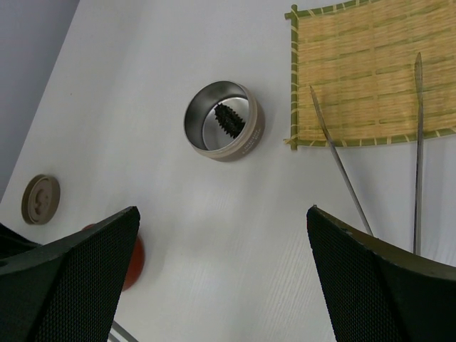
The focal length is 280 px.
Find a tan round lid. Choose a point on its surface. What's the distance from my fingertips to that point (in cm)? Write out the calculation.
Where the fingertips would meet: pixel (221, 211), depth ≈ 14.9 cm
Tan round lid: pixel (41, 195), depth ≈ 64.1 cm
Ahead = object depth - fingertip depth = 64.1 - 14.9 = 49.2 cm
Right of the fingertips ≈ -42.9 cm
Down from the fingertips ≈ 3.1 cm
Distance = sqrt(ahead^2 + right^2 + down^2) = sqrt(49.2^2 + (-42.9)^2 + 3.1^2) = 65.4 cm
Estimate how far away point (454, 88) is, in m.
0.31
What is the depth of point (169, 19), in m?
0.57
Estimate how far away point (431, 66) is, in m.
0.32
